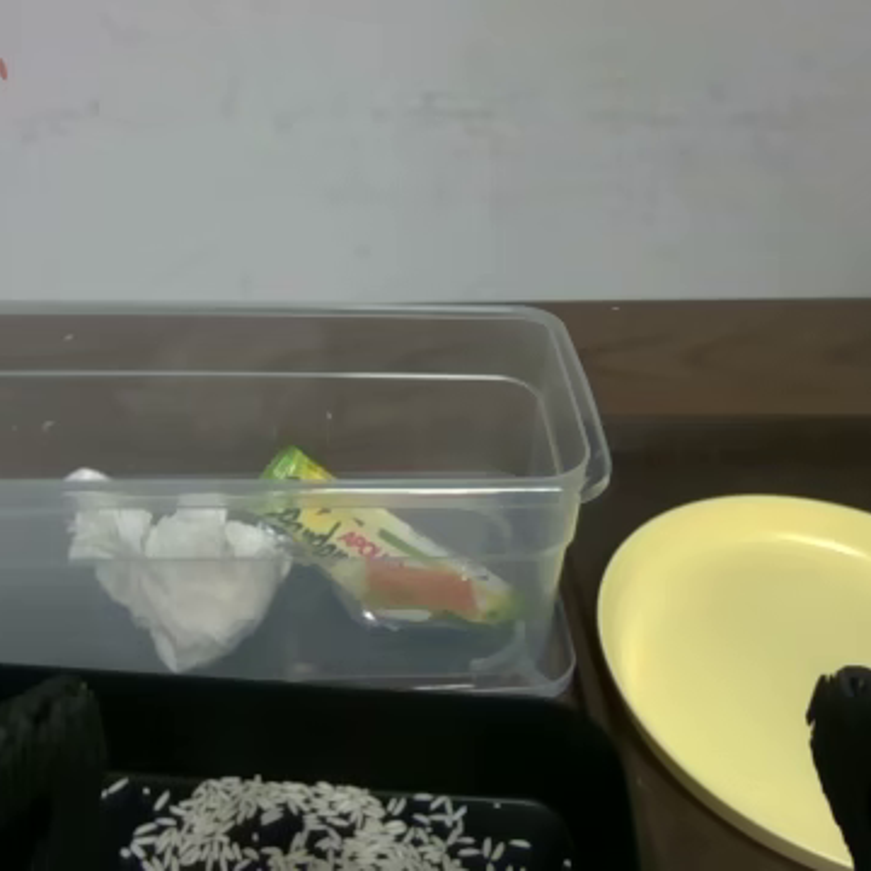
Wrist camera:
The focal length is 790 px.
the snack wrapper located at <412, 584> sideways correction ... Left 1.3 centimetres.
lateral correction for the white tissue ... Left 8.5 centimetres.
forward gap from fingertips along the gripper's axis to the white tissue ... 14.1 centimetres.
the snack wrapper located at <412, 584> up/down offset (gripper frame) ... Down 9.0 centimetres.
